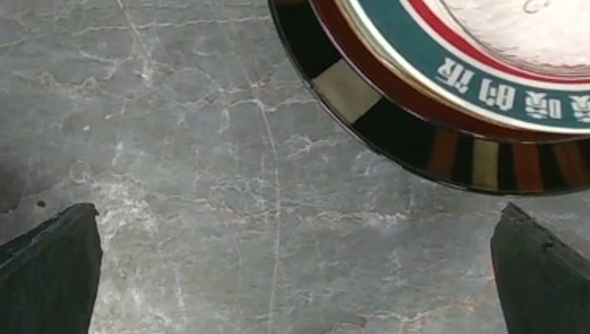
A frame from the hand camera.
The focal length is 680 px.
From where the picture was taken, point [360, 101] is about 300mm away.
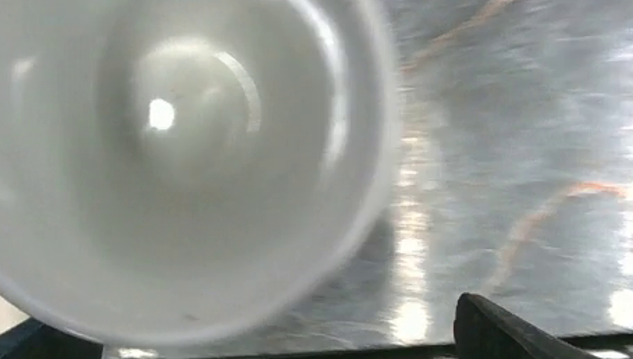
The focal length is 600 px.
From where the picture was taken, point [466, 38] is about 177mm away.
